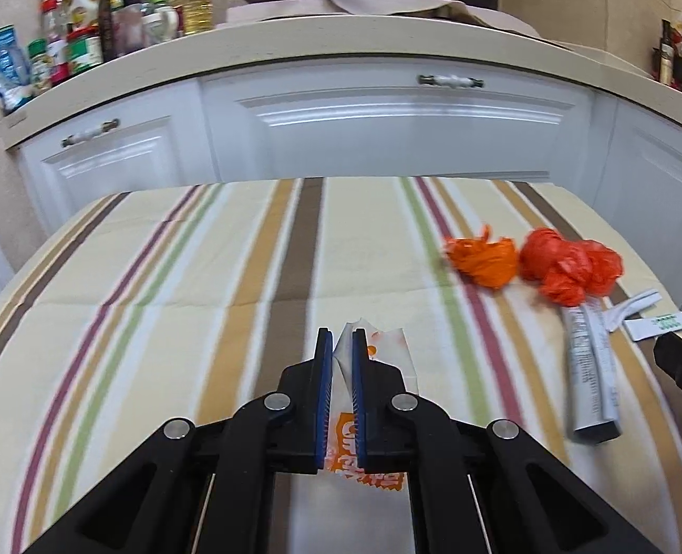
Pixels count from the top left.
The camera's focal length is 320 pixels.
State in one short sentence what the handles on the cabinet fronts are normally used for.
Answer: They are used for pulling the cabinet doors or drawers open.
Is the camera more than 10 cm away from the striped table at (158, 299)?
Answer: yes
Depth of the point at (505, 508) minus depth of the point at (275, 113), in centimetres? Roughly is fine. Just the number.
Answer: -40
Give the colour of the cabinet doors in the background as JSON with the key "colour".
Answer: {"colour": "white"}
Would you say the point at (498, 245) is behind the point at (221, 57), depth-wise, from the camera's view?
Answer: no
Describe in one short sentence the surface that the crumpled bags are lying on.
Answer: They are lying on a table covered with a striped cloth.
